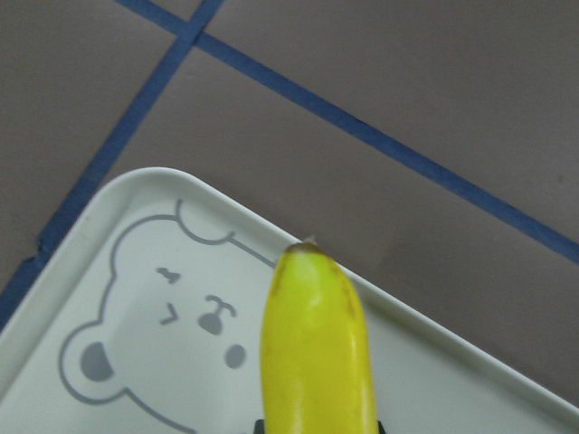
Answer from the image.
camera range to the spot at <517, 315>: 20.6 cm
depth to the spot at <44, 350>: 18.7 cm
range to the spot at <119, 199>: 19.9 cm
